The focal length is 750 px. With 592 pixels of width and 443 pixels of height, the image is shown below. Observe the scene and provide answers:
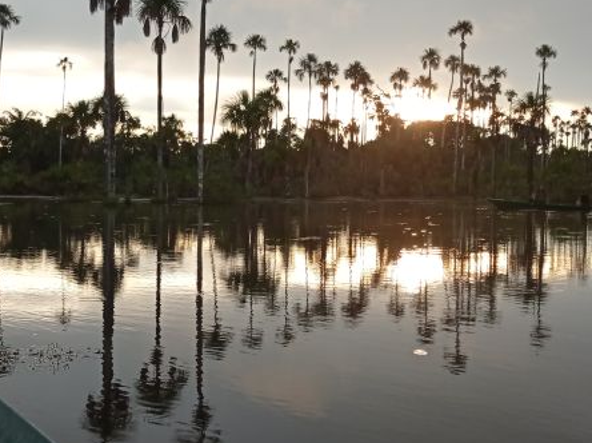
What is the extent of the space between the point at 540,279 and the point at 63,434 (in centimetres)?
1374

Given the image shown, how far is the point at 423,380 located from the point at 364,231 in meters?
25.0

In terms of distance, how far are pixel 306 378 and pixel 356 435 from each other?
1.88 meters

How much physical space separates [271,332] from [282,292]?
3.85 meters

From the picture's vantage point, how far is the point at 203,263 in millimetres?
19055

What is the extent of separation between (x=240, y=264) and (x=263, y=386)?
36.2 feet

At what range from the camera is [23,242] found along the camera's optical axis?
23.1 metres

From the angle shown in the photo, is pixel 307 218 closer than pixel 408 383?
No

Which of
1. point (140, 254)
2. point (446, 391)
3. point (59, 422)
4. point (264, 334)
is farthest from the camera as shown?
point (140, 254)

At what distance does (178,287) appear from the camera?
14.8m

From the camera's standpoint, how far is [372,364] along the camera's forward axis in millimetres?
9197

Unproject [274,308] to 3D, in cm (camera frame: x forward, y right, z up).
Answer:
(1282, -39, -148)

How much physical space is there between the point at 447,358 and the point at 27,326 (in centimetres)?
575

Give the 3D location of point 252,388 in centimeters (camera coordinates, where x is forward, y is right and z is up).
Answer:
(792, -46, -175)

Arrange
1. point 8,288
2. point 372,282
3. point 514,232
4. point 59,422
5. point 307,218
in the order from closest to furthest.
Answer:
point 59,422 → point 8,288 → point 372,282 → point 514,232 → point 307,218

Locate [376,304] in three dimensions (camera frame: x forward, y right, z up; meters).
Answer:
(13.57, 1.39, -1.46)

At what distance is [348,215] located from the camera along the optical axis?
48.5 metres

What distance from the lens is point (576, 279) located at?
17822 mm

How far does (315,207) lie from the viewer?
199 ft

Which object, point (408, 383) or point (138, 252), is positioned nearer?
point (408, 383)

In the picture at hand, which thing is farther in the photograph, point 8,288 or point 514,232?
point 514,232

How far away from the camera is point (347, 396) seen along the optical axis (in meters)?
7.78

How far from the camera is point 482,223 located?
1619 inches
